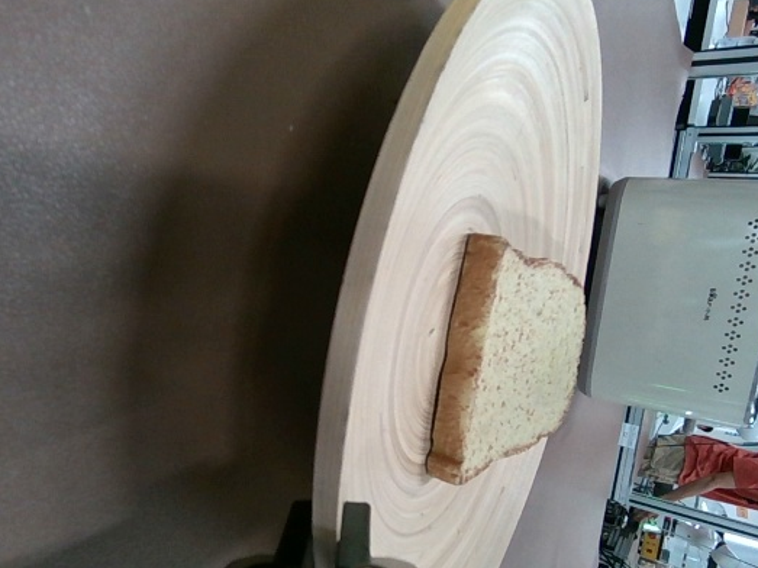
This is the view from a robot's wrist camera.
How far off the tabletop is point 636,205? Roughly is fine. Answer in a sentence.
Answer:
Point 636,205 is 4 cm above the tabletop.
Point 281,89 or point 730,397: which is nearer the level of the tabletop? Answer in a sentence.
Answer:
Of point 281,89 and point 730,397, point 281,89 is lower.
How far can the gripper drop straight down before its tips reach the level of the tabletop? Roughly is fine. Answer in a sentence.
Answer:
The fingertips are 4 cm off the tabletop.
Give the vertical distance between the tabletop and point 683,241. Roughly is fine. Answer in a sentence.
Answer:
Relative to the tabletop, the height of point 683,241 is 9 cm.
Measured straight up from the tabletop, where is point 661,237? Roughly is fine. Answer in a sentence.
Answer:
Measured up from the tabletop, point 661,237 is at 7 cm.
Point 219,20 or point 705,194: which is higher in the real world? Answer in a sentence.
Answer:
The one that's higher is point 705,194.
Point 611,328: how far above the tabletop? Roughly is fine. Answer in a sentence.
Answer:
Relative to the tabletop, the height of point 611,328 is 3 cm.
